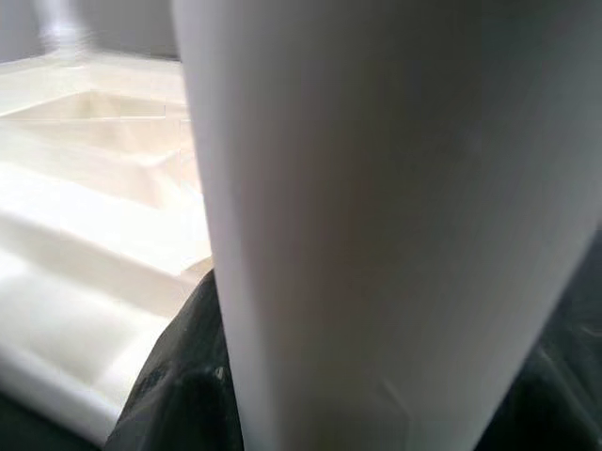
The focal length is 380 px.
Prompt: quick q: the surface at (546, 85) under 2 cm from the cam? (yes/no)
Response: no

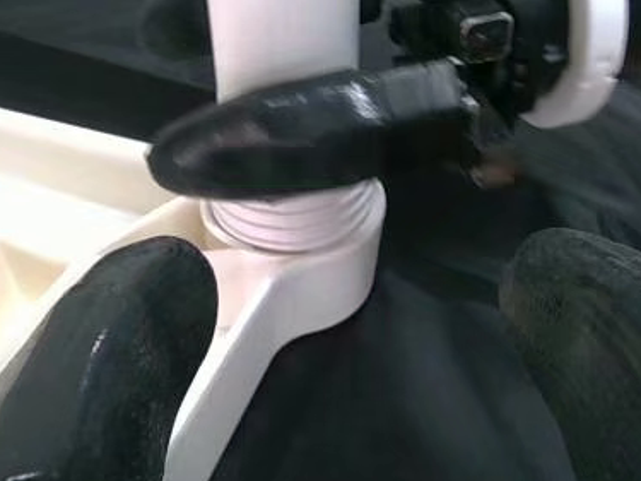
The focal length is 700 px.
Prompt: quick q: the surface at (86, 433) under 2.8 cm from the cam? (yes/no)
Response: no

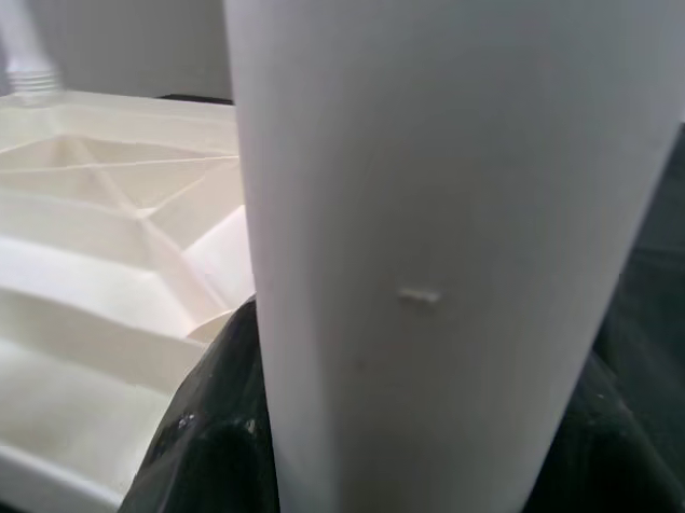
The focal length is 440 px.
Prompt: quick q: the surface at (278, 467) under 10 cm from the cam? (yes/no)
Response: yes

